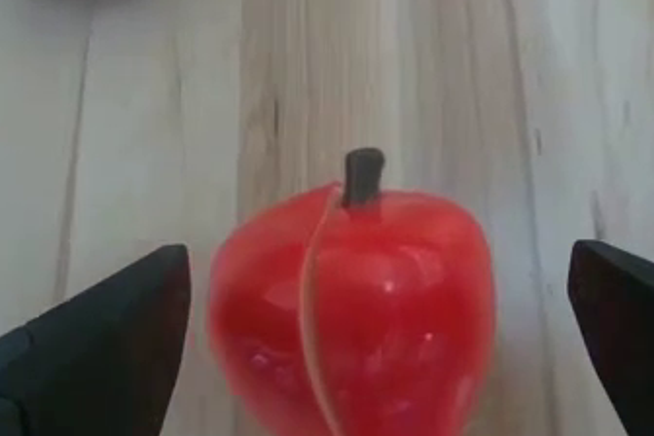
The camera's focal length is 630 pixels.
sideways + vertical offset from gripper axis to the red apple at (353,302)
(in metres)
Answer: 0.005 m to the left, 0.006 m down
